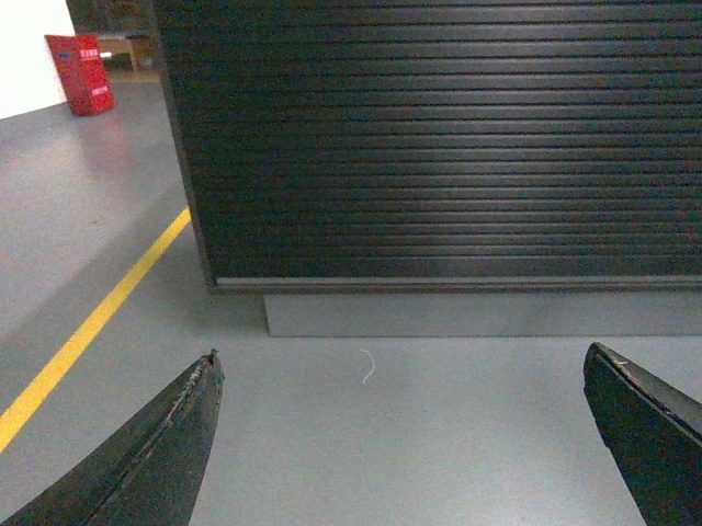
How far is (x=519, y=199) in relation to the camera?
76.4 cm

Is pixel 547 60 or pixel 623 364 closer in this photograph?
pixel 623 364

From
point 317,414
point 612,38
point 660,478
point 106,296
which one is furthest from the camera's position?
point 106,296

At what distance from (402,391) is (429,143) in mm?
465

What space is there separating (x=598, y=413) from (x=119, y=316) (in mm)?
1173

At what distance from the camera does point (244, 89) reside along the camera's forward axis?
677mm

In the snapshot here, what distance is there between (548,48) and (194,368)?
2.388 ft

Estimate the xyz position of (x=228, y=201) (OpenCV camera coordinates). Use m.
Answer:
(-0.233, -0.124, 0.772)

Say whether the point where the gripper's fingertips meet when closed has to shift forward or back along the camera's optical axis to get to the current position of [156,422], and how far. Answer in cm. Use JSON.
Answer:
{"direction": "back", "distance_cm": 2.3}

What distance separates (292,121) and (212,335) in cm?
54.4

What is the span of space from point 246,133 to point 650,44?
0.624m

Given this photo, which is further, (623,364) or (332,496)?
(332,496)

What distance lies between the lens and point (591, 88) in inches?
26.57

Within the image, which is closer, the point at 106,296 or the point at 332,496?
the point at 332,496

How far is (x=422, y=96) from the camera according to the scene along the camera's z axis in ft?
2.239

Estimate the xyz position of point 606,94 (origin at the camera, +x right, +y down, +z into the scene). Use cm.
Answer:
(37.9, -27.5, 67.8)

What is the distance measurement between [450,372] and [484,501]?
27.5cm

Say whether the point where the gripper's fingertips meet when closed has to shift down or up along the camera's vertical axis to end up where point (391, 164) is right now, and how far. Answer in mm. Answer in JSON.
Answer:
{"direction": "up", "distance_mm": 200}

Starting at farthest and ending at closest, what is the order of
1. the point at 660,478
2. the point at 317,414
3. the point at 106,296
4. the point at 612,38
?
the point at 106,296
the point at 317,414
the point at 612,38
the point at 660,478

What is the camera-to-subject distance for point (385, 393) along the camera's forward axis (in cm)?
84.7

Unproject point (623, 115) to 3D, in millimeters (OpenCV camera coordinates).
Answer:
(414, -247, 692)

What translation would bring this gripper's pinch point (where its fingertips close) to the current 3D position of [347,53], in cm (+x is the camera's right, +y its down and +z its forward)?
(-3.0, -34.8, 55.3)

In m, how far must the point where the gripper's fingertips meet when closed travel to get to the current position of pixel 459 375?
0.831

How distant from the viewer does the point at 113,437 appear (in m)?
0.073

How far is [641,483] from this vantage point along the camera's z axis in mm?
83

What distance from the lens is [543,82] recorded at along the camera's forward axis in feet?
2.204

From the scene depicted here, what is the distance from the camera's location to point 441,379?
2.882ft
